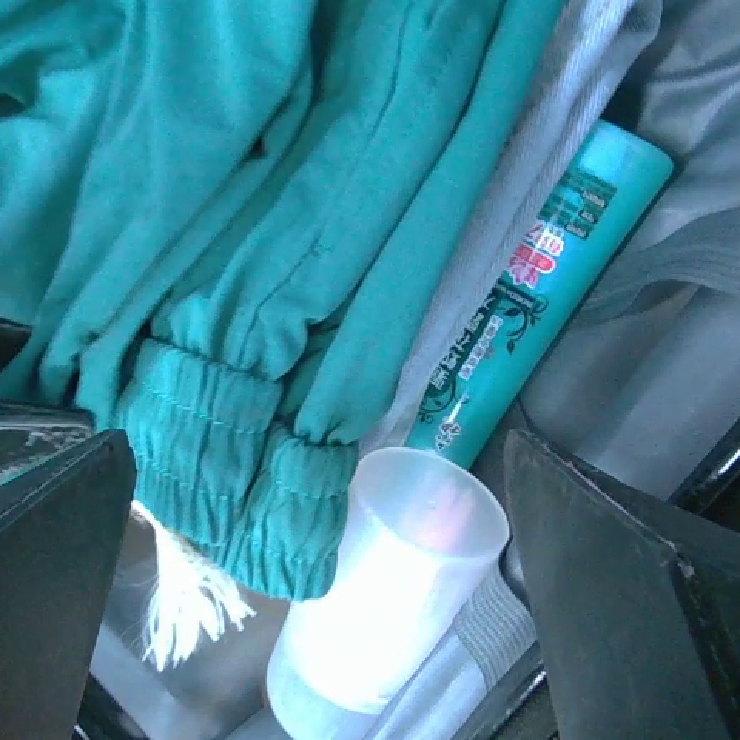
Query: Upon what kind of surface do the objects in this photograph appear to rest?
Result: Grey fabric
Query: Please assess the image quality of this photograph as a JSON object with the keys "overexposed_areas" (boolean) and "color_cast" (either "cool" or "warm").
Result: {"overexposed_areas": true, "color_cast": "cool"}
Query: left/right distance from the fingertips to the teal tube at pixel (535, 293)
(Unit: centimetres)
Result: 6.9 cm right.
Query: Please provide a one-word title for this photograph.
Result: Clutter
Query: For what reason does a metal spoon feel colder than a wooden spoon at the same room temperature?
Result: Metal conducts heat away from the skin more rapidly than wood does.
